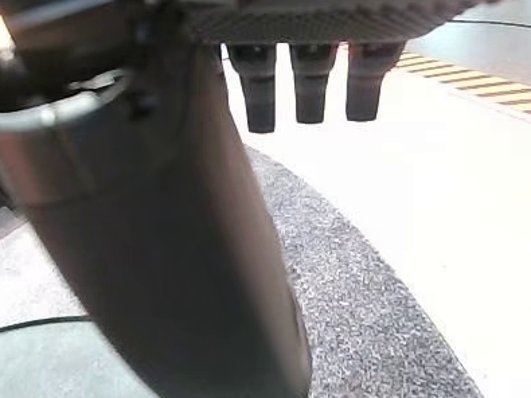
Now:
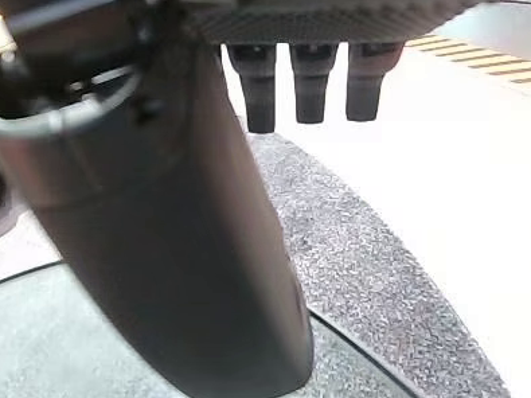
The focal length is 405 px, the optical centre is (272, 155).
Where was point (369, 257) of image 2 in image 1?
[359, 287]
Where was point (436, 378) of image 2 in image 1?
out of view
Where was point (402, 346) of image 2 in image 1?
[395, 385]
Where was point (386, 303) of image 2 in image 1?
[378, 337]
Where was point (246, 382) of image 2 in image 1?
on the gripper
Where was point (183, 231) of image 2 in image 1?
on the gripper
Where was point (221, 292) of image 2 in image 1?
on the gripper
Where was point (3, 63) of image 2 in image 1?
on the gripper
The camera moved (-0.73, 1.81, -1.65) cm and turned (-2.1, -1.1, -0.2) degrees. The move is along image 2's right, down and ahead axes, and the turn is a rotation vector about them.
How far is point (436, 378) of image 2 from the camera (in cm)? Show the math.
Match in image 1: out of view, so can't triangulate
Depth ≈ 47.2 cm
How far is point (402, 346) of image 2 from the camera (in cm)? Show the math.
Match in image 1: (395, 385)
Lens distortion: small
Corrected for the turn = (395, 385) rotated by (2.1, 1.1, 0.2) degrees = (400, 367)
Disparity in y = 367 − 346 = 21 px
Pixels from centre = 367 − 155 = 212 px
Depth = (focal length × move down − pixels from centre × move ahead) / disparity = (405 × 1.81 − 212 × (-1.65)) / 21 = (733.05 − (-349.8)) / 21 = 1082.85 / 21 = 51.6 cm
